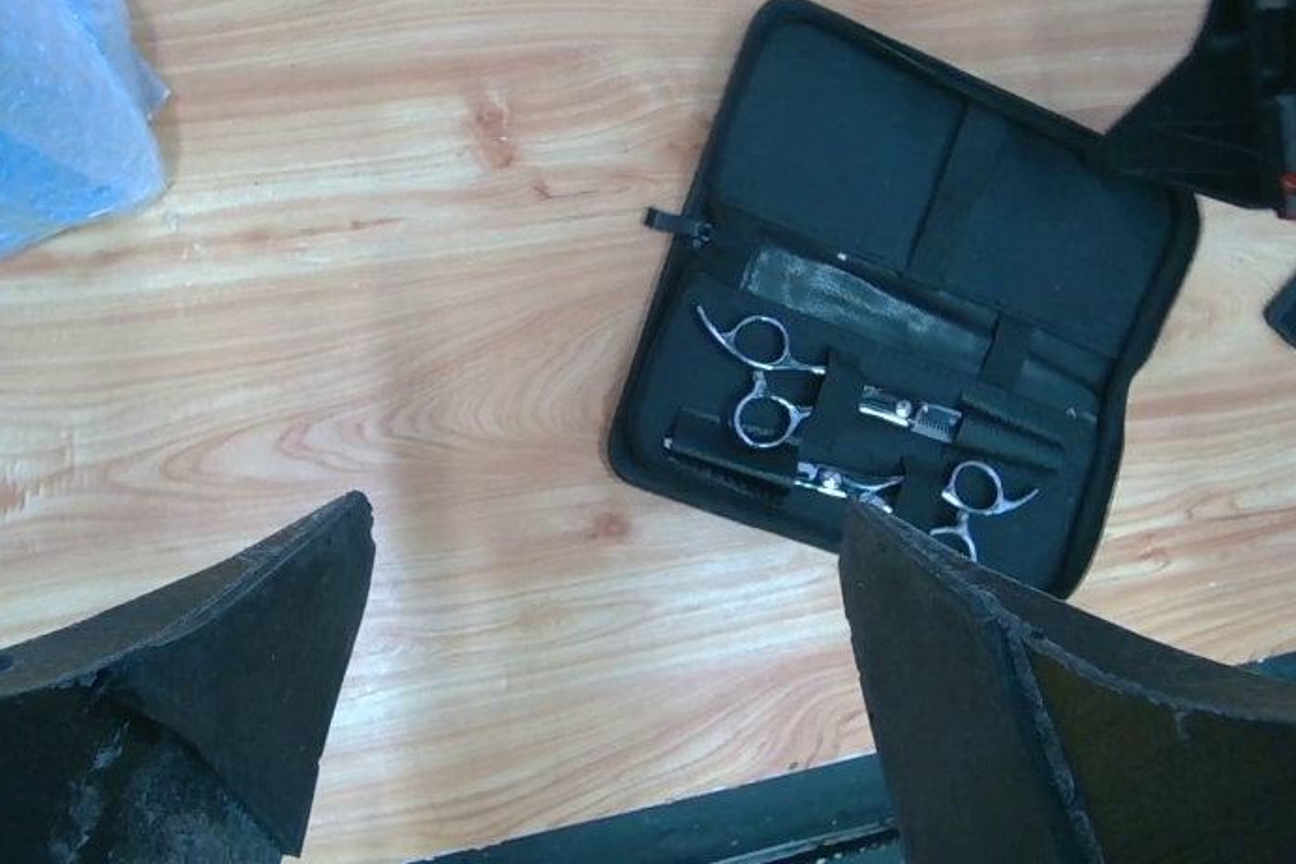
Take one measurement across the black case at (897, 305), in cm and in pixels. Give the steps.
Actual span ≈ 22.1 cm
Edges: (820, 545), (972, 77)
Span in pixels = √((972 − 820)² + (545 − 77)²) = 492 px
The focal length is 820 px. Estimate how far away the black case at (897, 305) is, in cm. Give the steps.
Depth = focal length × actual span / span in pixels = 820 × 22.1 / 492 = 36.8 cm
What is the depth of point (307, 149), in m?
0.322
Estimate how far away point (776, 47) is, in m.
0.344
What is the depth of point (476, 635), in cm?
32.1
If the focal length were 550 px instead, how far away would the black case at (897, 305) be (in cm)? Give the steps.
Depth = focal length × actual span / span in pixels = 550 × 22.1 / 492 = 24.7 cm
